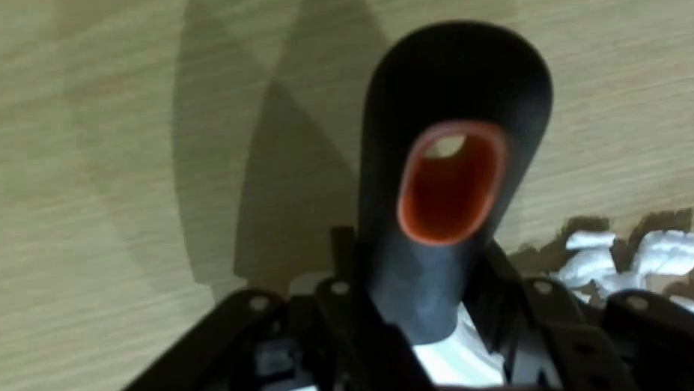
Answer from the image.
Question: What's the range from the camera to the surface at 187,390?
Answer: ~9.0 centimeters

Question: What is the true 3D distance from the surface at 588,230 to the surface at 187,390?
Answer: ~26.9 centimeters

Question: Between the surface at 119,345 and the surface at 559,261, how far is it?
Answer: ~25.3 centimeters

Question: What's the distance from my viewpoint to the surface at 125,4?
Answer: ~24.0 centimeters

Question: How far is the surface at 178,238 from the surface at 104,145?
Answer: ~6.1 centimeters

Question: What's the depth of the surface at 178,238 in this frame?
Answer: ~28.6 centimeters

